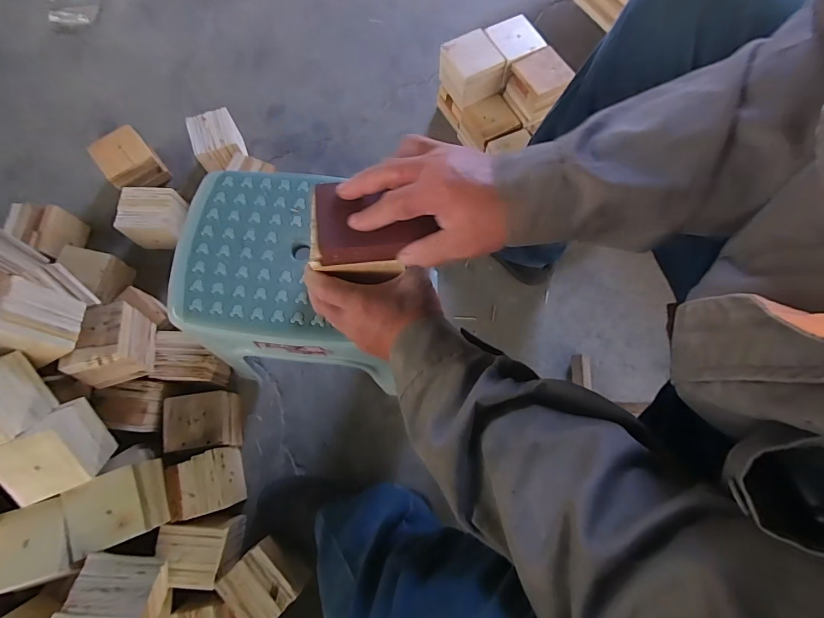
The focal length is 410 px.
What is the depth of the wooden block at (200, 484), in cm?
64.4
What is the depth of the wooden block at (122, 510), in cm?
57.0
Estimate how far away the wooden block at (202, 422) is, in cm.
68.4
